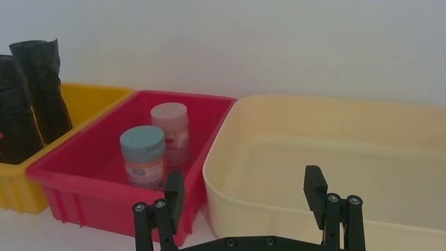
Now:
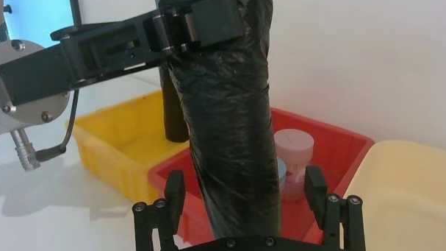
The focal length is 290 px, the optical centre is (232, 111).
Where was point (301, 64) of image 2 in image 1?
[166, 46]
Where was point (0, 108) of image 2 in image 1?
out of view
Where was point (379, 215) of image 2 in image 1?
[249, 155]
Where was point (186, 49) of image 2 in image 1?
moved
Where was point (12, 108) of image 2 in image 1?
out of view
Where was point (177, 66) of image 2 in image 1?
moved
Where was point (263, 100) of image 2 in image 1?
moved
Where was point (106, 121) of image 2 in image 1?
out of view
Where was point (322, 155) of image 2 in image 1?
[199, 121]
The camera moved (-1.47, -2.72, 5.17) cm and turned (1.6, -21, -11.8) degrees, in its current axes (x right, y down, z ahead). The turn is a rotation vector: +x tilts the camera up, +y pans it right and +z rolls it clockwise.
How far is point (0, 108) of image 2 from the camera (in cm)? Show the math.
Same point in image 1: out of view, so can't triangulate
Depth: about 17.2 cm
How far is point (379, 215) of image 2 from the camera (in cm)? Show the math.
Same point in image 1: (249, 155)
Lens distortion: small
With the camera's turn undone = (249, 155) rotated by (-1.6, 21, 11.8) degrees = (351, 182)
Parallax in y = 182 - 215 = -33 px
Pixels from centre = 182 - 111 = 71 px
Depth = (focal length * move down - pixels from centre * move ahead) / parallax = (290 * (-2.72) - 71 * 5.17) / (-33) = (-788.8 - 367.07) / (-33) = -1155.87 / (-33) = 35.0 cm
